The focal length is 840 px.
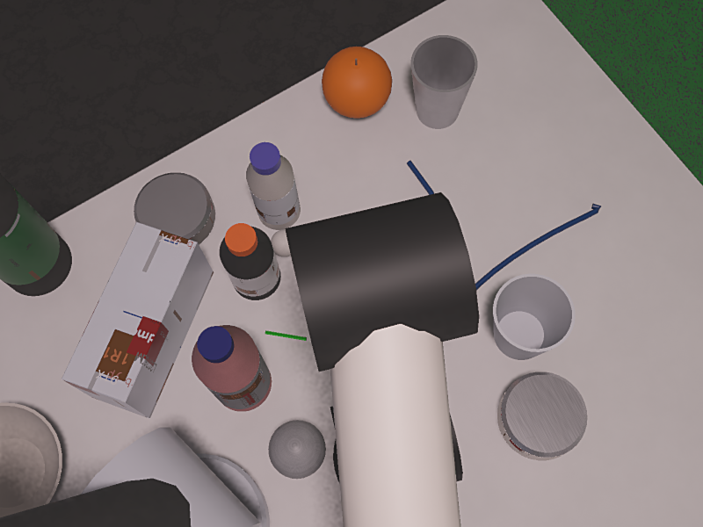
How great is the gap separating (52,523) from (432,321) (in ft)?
0.859

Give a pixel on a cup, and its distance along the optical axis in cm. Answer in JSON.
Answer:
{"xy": [532, 316], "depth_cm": 89.4}

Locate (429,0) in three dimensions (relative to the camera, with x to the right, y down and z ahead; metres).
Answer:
(0.168, -0.567, 1.809)

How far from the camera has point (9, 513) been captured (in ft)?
2.736

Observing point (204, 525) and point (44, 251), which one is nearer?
point (204, 525)

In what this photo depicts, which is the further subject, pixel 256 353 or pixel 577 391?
pixel 577 391

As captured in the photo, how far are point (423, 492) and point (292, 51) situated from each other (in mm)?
1439

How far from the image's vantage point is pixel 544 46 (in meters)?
1.012

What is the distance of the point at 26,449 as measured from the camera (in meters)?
0.860

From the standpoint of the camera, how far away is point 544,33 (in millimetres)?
1018

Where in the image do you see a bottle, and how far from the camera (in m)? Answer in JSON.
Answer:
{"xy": [250, 262], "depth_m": 0.825}

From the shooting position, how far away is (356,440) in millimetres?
474

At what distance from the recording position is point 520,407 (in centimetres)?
83.1

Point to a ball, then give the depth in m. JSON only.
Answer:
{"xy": [297, 449], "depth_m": 0.802}

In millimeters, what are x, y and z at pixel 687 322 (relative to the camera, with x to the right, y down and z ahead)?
(357, 63, 892)

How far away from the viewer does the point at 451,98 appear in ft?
2.951

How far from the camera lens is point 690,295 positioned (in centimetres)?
90.2

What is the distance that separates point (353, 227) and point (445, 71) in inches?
20.59

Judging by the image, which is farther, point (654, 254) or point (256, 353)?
point (654, 254)

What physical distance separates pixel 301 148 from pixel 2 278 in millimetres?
354
